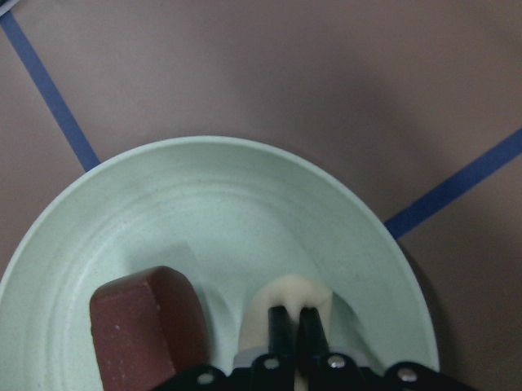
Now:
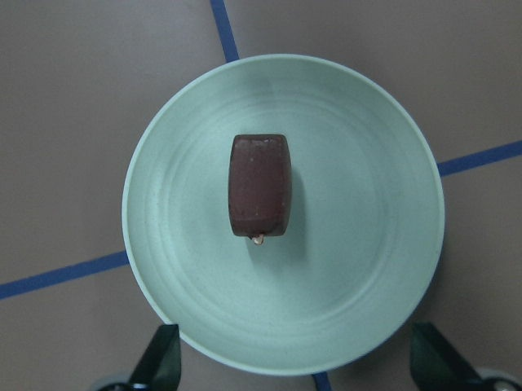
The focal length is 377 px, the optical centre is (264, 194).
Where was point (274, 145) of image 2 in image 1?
[145, 295]
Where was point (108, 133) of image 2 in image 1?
out of view
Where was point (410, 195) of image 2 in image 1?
[371, 280]
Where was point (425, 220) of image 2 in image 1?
[402, 314]
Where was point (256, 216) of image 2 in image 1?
out of view
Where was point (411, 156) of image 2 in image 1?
[352, 226]
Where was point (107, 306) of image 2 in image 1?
out of view
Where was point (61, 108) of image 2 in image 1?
out of view
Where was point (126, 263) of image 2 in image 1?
out of view
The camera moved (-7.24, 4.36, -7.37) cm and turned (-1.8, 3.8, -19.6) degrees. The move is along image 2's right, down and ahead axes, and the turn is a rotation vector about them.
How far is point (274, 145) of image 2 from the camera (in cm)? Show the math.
Same point in image 1: (145, 295)
Lens distortion: small
Without the rotation = (145, 295) rotated by (1.8, -3.8, 19.6) degrees = (92, 234)
Parallax in x = 92 - 274 = -182 px
Pixels from centre = 92 - 264 = -172 px
Depth = (focal length * move right - pixels from centre * move ahead) / parallax = (377 * (-7.24) - (-172) * (-7.37)) / (-182) = (-2729.48 - 1267.64) / (-182) = -3997.12 / (-182) = 22.0 cm
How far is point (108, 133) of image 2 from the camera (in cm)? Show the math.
Same point in image 1: out of view, so can't triangulate
Depth by eye ~ 27.0 cm
